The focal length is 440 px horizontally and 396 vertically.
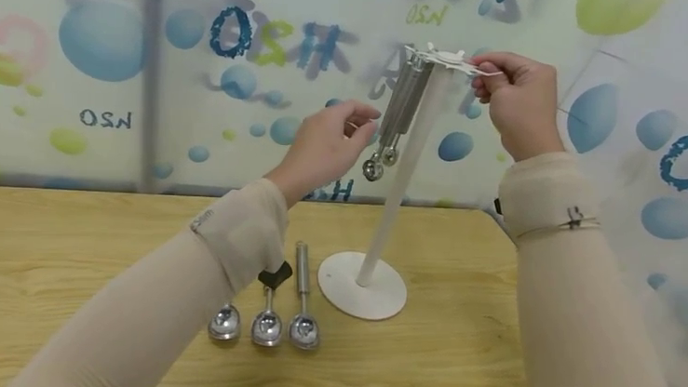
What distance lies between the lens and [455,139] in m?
0.856

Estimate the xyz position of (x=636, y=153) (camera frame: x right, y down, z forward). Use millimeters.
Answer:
(401, -64, 673)

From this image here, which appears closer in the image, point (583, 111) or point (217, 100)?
point (217, 100)

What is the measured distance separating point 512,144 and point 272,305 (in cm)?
37.8

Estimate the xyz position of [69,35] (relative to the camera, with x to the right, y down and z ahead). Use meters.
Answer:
(-0.378, -0.241, 0.549)

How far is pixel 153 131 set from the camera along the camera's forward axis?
0.675 m

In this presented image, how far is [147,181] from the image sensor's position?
0.726 m

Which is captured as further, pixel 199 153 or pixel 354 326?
pixel 199 153

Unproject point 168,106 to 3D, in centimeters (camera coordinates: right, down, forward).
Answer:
(-27.6, -15.1, 65.8)

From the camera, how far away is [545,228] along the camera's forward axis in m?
0.416

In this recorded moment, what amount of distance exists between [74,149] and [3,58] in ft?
0.582

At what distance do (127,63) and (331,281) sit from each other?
467mm

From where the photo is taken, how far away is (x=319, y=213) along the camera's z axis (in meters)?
0.807

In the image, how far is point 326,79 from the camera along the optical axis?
709 mm

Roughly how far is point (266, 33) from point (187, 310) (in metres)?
0.480

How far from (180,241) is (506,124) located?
331mm

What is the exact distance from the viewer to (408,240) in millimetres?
832

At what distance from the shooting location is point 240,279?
0.370 meters

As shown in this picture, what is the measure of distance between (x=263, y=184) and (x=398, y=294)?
15.48 inches

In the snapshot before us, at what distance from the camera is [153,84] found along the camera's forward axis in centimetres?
62.0
